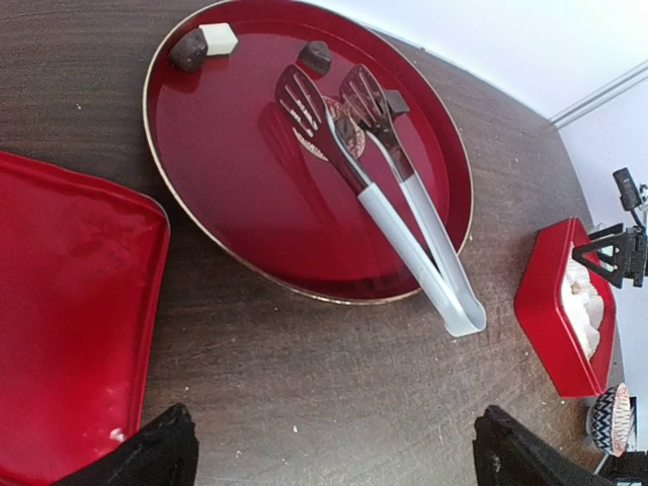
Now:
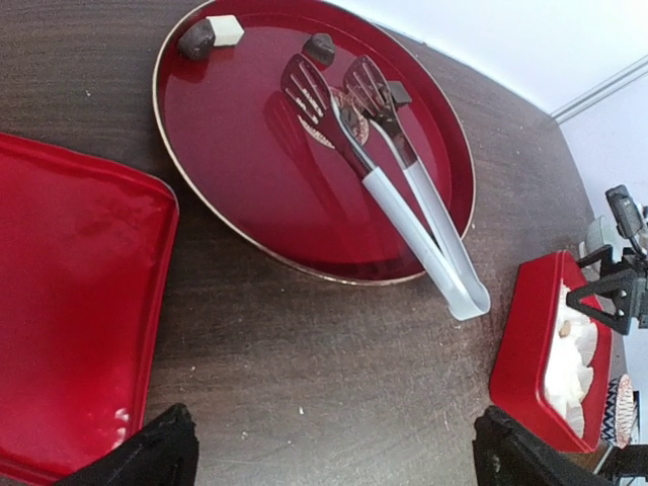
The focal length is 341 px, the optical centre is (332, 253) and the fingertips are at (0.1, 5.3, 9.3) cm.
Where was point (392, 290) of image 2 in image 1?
[387, 306]
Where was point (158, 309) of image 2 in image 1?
[150, 331]
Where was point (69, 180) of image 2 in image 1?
[59, 198]
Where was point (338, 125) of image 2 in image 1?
[333, 139]
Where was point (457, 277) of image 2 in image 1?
[453, 295]
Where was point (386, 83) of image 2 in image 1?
[383, 93]
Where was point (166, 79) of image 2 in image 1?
[157, 91]
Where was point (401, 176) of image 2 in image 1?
[397, 190]
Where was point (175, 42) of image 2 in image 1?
[167, 52]
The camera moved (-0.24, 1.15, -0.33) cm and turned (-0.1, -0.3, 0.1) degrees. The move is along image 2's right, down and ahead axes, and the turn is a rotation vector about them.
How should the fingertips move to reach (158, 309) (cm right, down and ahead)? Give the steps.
In image 1: (150, 331)
Lens distortion: too large to triangulate
Estimated depth ~ 16.3 cm
Right of the camera ~ -9.2 cm
Down from the camera ~ 3.0 cm
From the fingertips = (right, down, depth) - fingertips = (-9.2, 3.0, 16.3) - (0.1, 5.3, 9.3) = (-9.3, -2.3, 7.0) cm
Between the fingers? no
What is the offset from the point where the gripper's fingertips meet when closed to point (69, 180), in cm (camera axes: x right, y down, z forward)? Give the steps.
In image 1: (59, 198)
Lens distortion: too large to triangulate
Estimated depth ~ 16.2 cm
Right of the camera ~ -16.0 cm
Down from the camera ~ -4.4 cm
From the fingertips = (right, down, depth) - fingertips = (-16.0, -4.4, 16.2) - (0.1, 5.3, 9.3) = (-16.1, -9.7, 6.9) cm
Between the fingers? no
